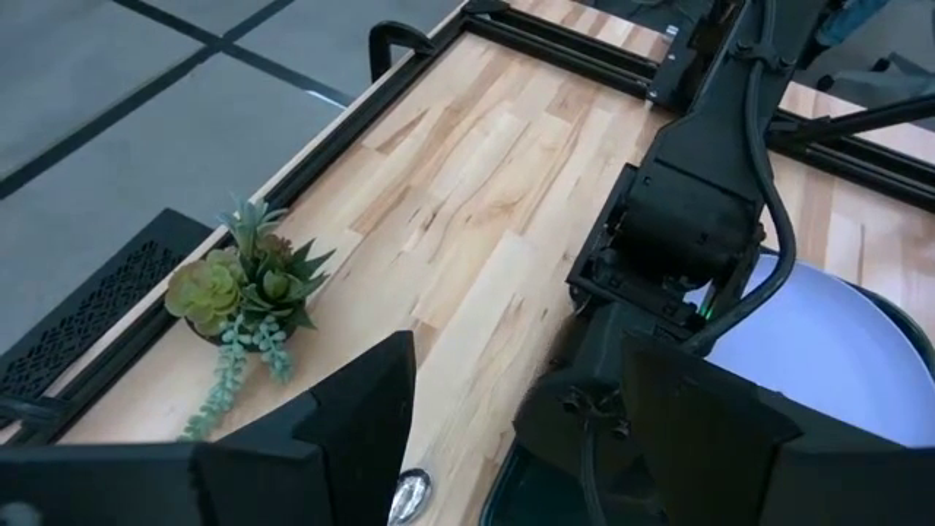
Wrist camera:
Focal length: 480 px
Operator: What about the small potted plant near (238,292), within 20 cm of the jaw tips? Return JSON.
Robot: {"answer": false}
